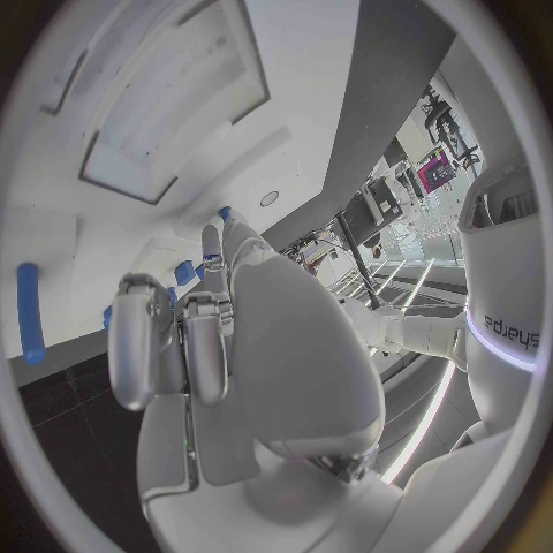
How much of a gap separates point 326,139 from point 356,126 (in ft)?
0.15

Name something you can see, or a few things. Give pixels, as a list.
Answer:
- blue peg (30, 312)

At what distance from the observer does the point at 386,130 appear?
5.95 inches

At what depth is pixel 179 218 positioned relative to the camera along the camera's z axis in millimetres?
105

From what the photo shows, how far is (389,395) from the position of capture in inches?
88.86

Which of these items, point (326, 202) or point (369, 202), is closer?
point (326, 202)

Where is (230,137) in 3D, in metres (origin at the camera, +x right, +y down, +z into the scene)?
(-0.023, -0.063, 0.073)

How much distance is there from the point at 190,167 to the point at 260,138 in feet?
0.15

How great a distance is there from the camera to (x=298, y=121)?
88mm

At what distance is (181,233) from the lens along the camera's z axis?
4.79 inches

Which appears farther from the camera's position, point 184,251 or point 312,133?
point 184,251

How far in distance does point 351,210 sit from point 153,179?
142.7cm

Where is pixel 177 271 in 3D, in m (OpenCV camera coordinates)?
(-0.113, -0.004, 0.167)

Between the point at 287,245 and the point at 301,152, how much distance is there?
1.498 ft

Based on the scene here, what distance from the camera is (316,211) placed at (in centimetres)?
35.4

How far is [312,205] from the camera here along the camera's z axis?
0.30 meters

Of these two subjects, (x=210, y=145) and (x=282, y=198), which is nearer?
(x=210, y=145)

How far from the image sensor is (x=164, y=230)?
10.6cm
